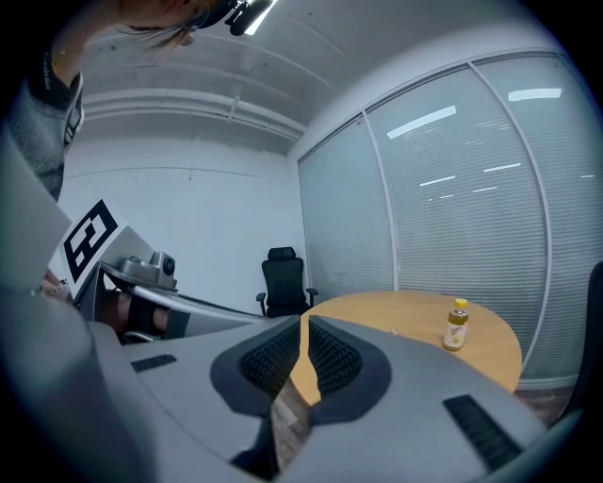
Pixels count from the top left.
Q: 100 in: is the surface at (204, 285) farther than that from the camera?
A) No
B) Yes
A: A) No
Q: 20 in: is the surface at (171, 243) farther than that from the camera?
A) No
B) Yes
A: B) Yes
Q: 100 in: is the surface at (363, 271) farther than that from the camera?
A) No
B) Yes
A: A) No
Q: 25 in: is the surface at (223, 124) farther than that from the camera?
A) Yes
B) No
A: A) Yes
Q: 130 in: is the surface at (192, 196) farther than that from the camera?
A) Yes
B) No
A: B) No
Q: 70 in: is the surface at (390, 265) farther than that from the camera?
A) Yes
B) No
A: B) No
